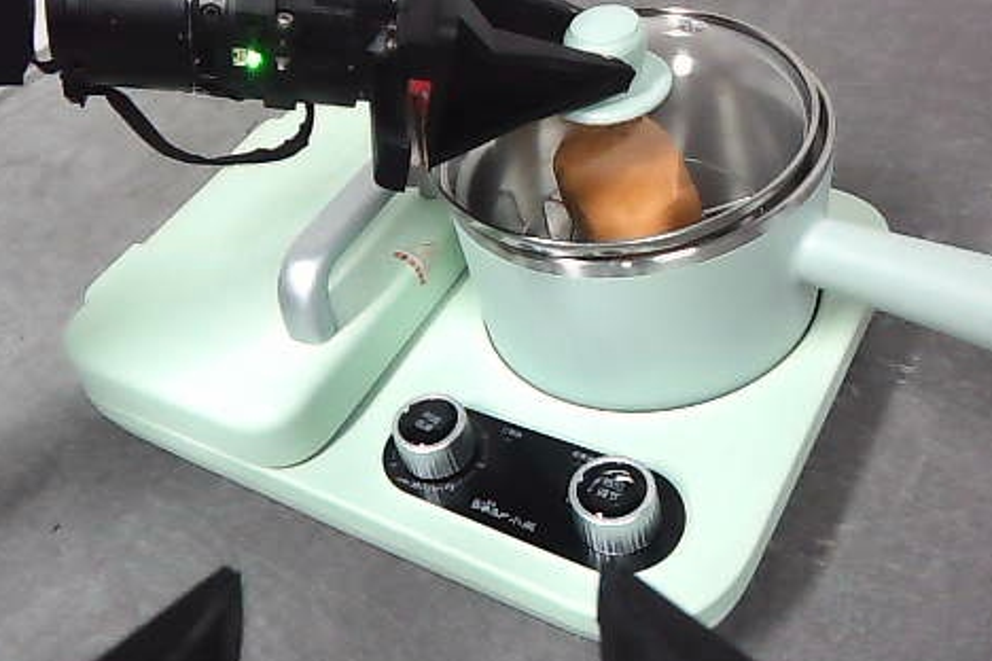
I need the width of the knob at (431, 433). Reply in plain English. Looks like 3.2 centimetres.
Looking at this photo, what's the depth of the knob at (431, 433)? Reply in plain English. Depth: 39.7 centimetres.
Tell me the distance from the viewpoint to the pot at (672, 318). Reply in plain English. The camera is 36.3 centimetres from the pot at (672, 318).
